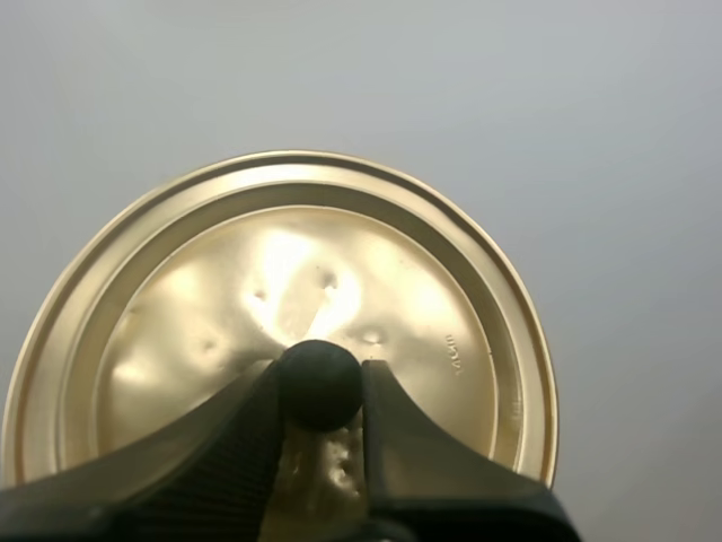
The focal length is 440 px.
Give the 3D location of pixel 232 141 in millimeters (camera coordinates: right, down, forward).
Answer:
(-110, -103, 353)

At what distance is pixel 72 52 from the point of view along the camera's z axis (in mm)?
341

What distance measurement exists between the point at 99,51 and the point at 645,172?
1.527ft

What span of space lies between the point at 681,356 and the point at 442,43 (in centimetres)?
35.1

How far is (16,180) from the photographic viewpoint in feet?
1.115

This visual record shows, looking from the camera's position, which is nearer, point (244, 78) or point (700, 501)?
point (244, 78)

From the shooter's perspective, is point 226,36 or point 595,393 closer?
point 226,36

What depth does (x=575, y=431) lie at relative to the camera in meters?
0.393

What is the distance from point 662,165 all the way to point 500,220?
15.6cm

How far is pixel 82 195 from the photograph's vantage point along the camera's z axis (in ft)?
1.126

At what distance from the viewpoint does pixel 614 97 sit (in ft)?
1.244

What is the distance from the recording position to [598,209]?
0.379 metres

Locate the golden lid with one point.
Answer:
(272, 317)

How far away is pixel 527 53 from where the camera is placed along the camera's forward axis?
14.69 inches

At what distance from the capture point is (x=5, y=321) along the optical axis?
343mm

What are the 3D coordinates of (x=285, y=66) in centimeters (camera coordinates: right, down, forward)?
(-6.8, -16.7, 35.8)

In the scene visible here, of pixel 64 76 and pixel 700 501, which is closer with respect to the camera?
pixel 64 76

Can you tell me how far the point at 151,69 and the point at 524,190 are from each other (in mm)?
321
